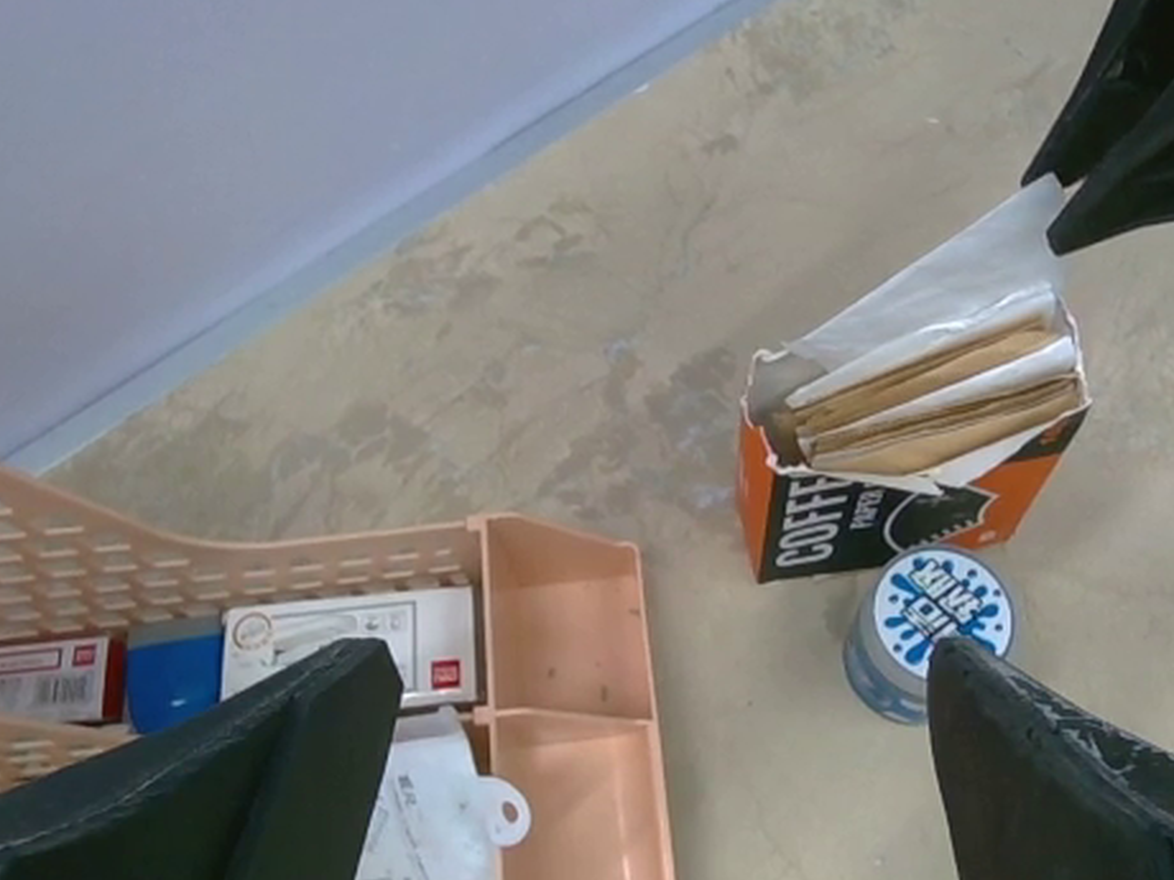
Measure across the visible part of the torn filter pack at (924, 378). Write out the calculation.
Actual size ≈ 13.8 cm
Endpoints: (743, 413), (1077, 350)
Size in pixels = √((1077 − 743)² + (413 − 350)²) = 340 px
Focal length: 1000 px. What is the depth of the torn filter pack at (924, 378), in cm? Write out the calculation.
Distance = focal length × actual size ÷ size in pixels = 1000 × 13.8 ÷ 340 = 40.6 cm
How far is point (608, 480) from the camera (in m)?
0.517
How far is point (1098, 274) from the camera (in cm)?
58.1
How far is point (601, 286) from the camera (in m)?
0.568
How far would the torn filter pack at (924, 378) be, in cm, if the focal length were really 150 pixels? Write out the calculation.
Distance = focal length × actual size ÷ size in pixels = 150 × 13.8 ÷ 340 = 6.1 cm
